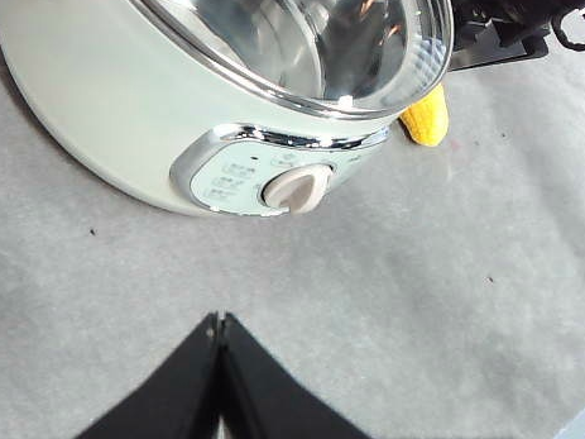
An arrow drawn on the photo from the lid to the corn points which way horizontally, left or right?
right
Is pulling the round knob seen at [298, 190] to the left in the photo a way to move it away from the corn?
yes
